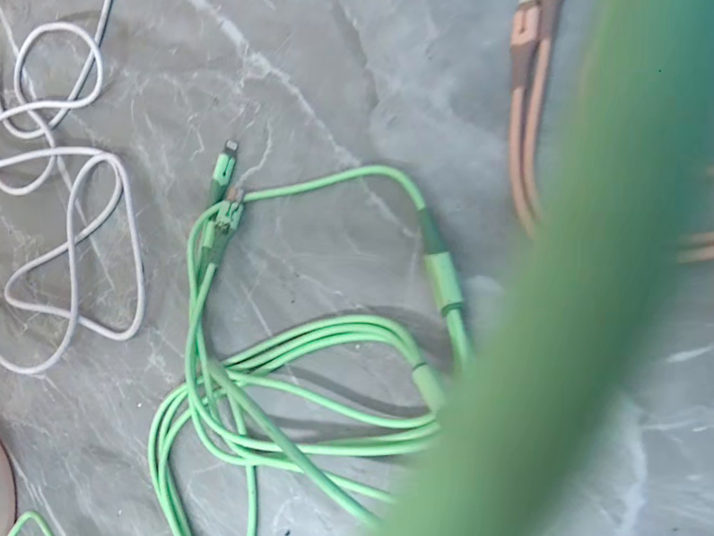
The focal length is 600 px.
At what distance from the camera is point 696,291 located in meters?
0.250

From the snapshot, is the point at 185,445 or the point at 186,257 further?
the point at 186,257

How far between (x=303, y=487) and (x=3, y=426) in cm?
19.2

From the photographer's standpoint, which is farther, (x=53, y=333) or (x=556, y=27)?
(x=53, y=333)

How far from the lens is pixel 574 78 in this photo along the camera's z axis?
278 millimetres

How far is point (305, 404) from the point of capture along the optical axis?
0.899ft

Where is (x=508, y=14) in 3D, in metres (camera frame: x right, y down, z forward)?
(0.055, -0.097, 0.292)

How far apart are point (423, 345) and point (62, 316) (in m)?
0.192

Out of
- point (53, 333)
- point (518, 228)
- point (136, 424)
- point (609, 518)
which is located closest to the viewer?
point (609, 518)

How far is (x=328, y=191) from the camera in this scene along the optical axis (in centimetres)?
29.5

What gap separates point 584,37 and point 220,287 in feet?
0.569

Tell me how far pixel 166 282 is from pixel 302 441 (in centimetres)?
10.5

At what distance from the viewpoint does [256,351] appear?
0.932 feet

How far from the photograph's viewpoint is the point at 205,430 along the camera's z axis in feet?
0.894

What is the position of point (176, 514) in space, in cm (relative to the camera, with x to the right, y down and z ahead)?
(-8.4, 11.0, 27.3)

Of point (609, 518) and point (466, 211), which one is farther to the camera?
point (466, 211)

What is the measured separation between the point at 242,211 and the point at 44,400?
6.11 inches

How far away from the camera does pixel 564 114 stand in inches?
10.86

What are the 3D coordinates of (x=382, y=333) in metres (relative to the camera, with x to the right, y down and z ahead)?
(0.007, 0.026, 0.267)

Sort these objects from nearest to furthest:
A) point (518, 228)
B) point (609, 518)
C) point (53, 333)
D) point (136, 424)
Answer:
point (609, 518)
point (518, 228)
point (136, 424)
point (53, 333)

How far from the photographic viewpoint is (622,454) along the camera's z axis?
9.58 inches

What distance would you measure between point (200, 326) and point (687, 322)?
0.178 meters

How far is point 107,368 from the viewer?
30.6cm
